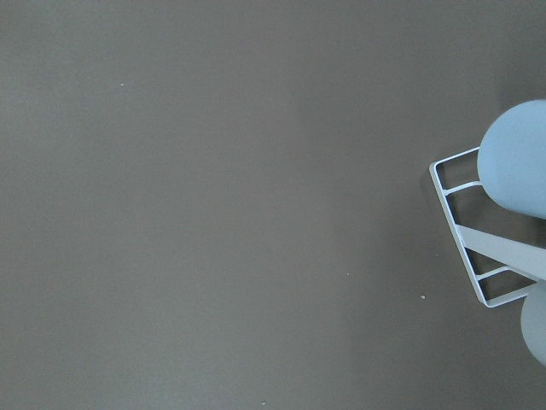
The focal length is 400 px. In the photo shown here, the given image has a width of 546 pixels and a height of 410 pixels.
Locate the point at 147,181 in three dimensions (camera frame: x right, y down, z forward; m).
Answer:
(-0.119, -0.024, 0.375)

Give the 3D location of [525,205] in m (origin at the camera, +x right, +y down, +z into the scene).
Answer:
(0.151, -0.001, 0.237)

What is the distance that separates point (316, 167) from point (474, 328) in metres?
0.20

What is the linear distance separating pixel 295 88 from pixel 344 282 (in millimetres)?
180

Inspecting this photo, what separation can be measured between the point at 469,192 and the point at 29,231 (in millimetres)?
416

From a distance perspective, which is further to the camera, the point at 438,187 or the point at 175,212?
the point at 175,212

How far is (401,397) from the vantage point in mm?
361

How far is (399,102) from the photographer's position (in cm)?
34.8

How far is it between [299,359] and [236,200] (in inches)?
6.25

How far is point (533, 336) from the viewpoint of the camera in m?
0.26

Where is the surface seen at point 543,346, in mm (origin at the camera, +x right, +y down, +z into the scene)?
(170, 87, 247)

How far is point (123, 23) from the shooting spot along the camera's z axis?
36.9cm

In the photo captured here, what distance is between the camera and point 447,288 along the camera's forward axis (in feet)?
1.15

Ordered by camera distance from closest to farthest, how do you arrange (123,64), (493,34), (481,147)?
(481,147), (493,34), (123,64)

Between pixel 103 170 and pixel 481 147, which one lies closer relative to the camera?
pixel 481 147

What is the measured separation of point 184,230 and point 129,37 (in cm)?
18.7

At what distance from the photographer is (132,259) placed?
0.38m

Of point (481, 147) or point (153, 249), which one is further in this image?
point (153, 249)

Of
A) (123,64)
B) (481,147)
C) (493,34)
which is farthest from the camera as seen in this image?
(123,64)

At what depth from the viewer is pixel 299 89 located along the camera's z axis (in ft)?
1.17

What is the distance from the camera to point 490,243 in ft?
0.89

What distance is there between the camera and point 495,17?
1.102 ft

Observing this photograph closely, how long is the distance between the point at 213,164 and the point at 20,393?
1.007 feet
